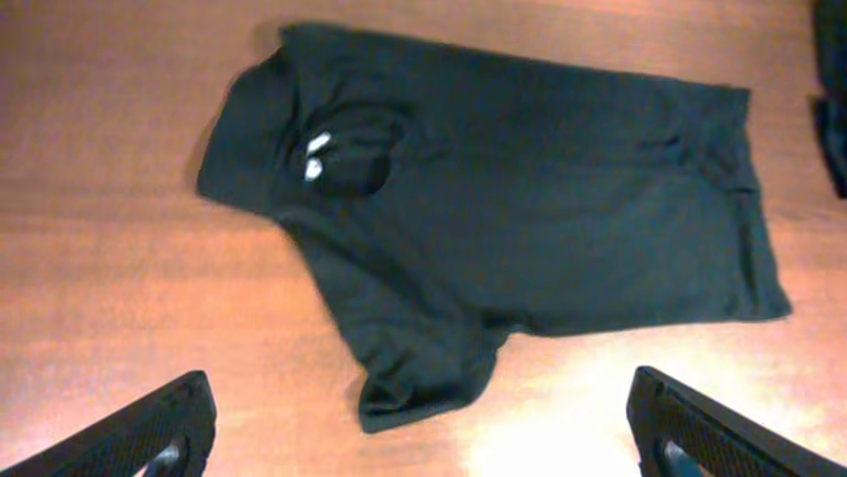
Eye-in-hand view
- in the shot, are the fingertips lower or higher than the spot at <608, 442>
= Higher
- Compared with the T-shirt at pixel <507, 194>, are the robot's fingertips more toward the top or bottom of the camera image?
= Bottom
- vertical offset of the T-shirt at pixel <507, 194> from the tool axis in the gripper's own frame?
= 85 mm down
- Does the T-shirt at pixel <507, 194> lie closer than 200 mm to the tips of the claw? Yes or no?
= No
